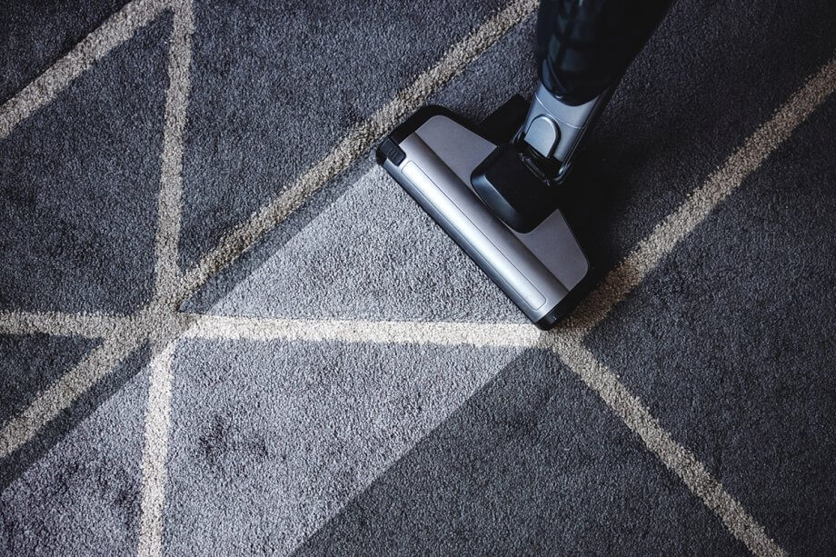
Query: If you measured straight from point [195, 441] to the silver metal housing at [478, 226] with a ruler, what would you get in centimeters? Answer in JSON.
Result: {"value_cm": 36.5}
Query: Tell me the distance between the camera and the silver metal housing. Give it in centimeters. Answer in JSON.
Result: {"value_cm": 101.2}
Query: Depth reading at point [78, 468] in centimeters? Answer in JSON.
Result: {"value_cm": 102.6}
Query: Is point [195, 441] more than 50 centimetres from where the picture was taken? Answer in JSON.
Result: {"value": true}
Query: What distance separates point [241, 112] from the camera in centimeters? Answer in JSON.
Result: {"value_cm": 107.5}
